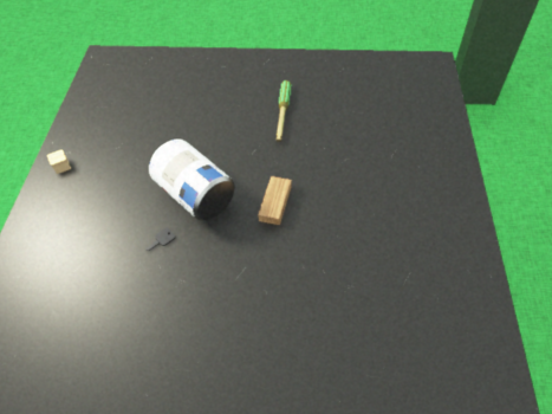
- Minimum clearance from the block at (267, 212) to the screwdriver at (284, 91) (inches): 3 inches
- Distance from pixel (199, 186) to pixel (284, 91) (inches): 11 inches
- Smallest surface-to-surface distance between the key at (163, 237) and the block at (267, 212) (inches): 5 inches
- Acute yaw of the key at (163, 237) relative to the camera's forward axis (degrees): 52°
